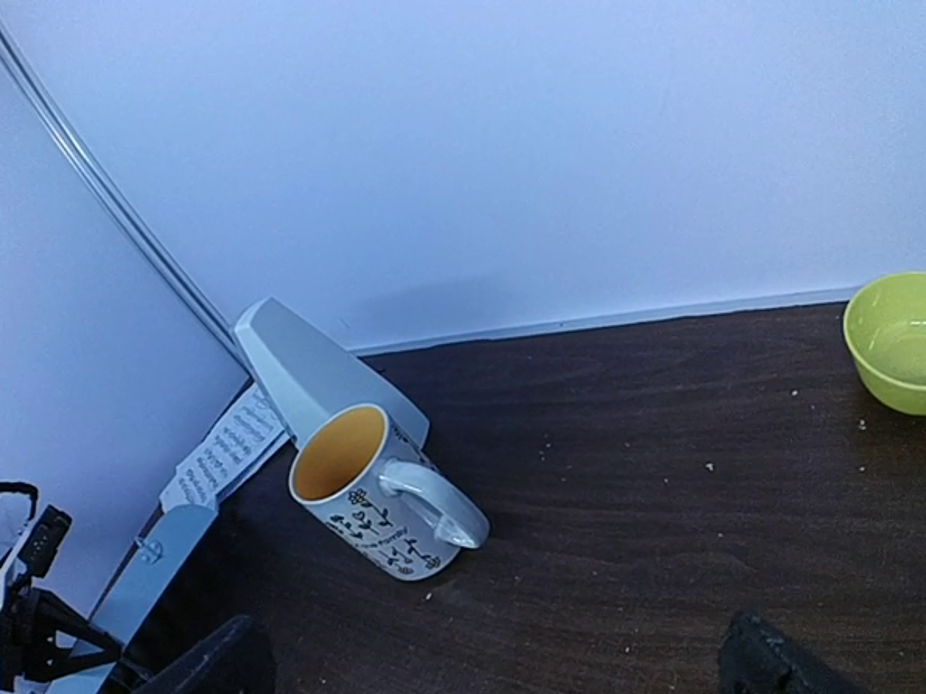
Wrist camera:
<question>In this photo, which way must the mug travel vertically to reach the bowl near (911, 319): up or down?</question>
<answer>up</answer>
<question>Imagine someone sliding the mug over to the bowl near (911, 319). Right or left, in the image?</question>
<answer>right</answer>
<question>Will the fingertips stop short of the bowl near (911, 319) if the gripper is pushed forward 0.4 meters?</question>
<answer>no</answer>
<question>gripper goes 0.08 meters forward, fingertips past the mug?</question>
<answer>no</answer>
